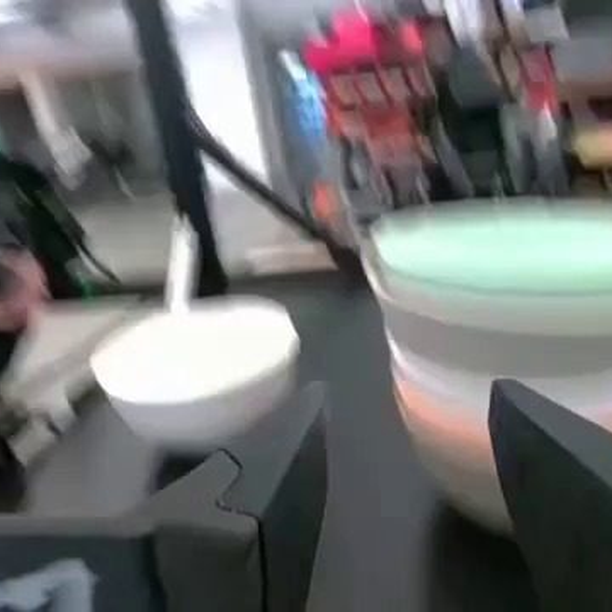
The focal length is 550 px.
Question: How far must you still advance to be level with the white bowl near (192, 371), in cm? Round it. Answer in JSON.
Answer: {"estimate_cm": 33}

Question: On which side, left or right, of the fingers is the white bowl near (192, 371)? Answer in JSON.
Answer: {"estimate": "left"}

